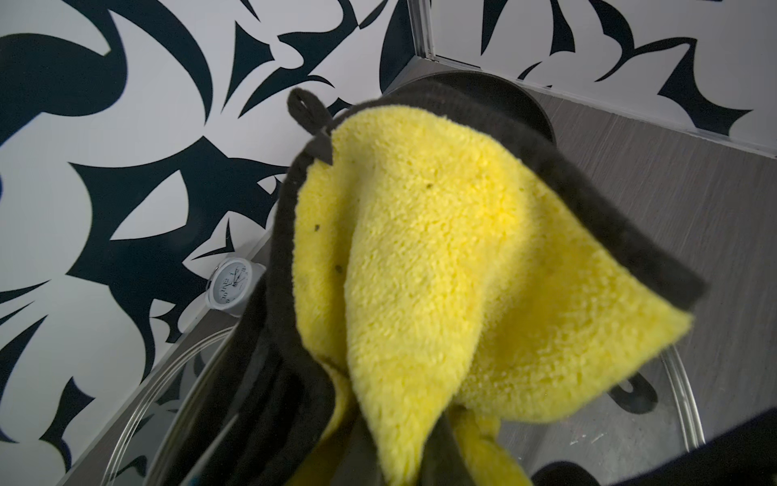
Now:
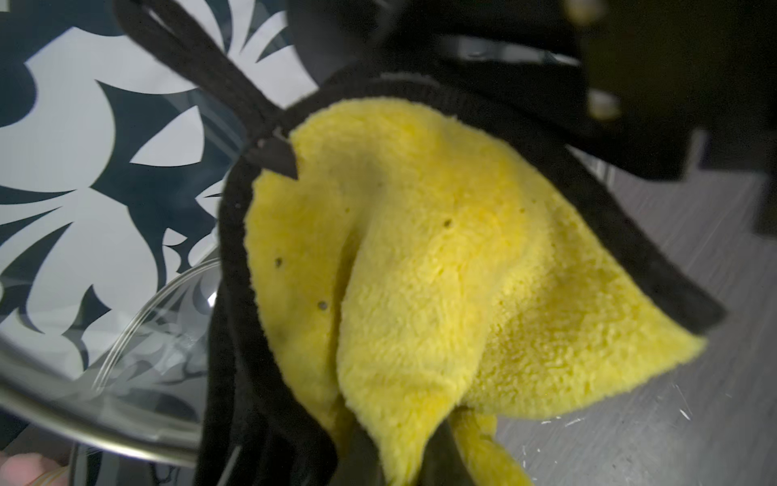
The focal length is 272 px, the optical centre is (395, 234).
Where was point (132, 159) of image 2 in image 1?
[112, 236]
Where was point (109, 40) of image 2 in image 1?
[82, 119]
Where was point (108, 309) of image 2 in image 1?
[91, 398]
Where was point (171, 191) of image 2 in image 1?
[156, 260]
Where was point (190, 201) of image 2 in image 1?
[177, 266]
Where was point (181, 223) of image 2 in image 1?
[168, 291]
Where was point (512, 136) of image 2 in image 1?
moved
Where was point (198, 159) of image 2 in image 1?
[183, 223]
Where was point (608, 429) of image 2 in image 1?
[627, 441]
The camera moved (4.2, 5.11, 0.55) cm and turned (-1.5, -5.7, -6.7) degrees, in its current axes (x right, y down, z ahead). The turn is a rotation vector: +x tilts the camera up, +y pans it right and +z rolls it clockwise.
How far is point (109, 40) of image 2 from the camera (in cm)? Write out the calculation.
In image 1: (82, 119)
Lens distortion: small, but non-square pixels can throw off triangulation
Estimated depth ≈ 31.8 cm
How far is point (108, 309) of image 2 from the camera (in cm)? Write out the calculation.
In image 1: (91, 398)
Lens distortion: small, but non-square pixels can throw off triangulation
Estimated depth ≈ 45.3 cm
